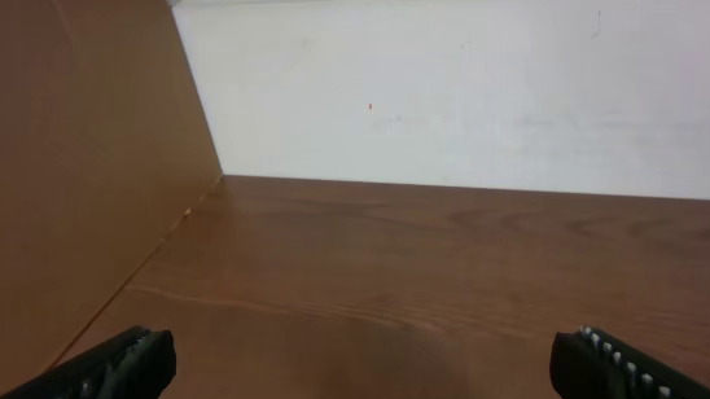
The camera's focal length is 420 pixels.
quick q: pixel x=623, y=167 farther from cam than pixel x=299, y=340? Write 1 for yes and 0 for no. 1
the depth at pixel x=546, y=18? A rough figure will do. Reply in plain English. Its depth is about 64cm.
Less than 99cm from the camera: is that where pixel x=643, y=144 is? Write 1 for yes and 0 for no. 1
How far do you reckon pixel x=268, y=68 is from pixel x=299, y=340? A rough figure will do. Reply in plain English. Best guess: 49cm.
